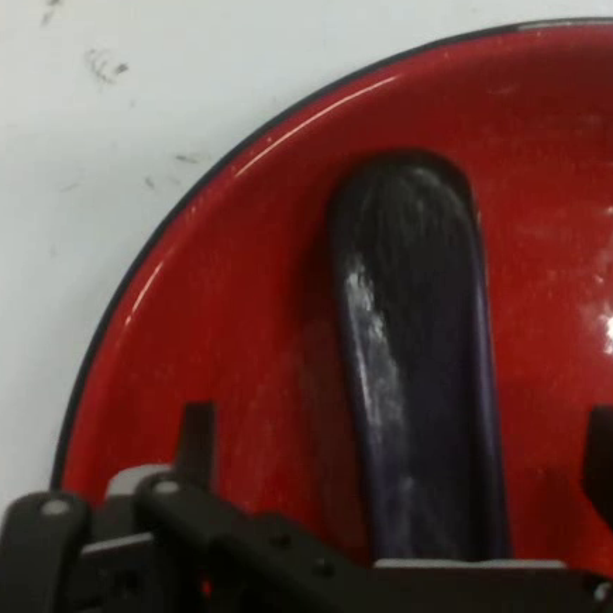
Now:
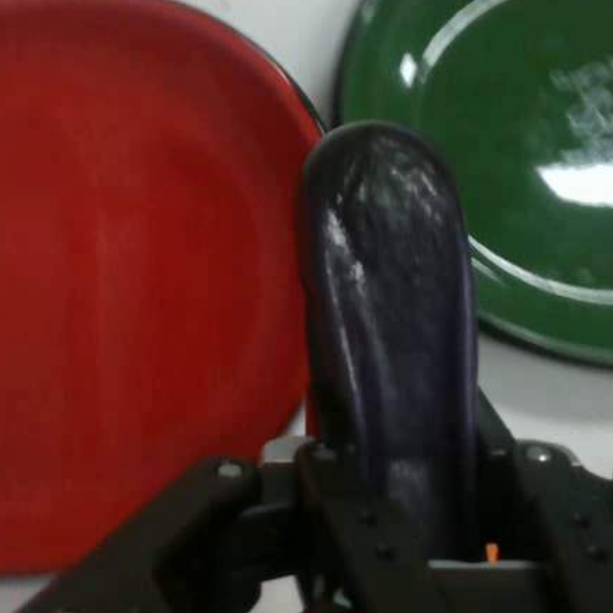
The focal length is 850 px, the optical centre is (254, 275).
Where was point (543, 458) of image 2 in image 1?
on the gripper
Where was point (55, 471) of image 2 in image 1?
out of view
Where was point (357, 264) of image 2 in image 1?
moved
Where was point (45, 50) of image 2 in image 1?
[502, 134]
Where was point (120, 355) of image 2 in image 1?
out of view
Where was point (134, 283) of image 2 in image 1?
out of view
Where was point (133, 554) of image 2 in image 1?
on the gripper
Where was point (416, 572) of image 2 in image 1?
on the gripper
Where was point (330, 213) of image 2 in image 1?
moved
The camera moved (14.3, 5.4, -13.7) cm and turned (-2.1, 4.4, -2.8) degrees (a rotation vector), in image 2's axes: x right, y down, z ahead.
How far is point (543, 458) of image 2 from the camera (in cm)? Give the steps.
Same point in image 1: it moves with the camera, so can't triangulate
Depth by eye ≈ 13.5 cm
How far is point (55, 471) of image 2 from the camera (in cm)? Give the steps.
Same point in image 1: out of view, so can't triangulate
Depth by eye ≈ 32.5 cm
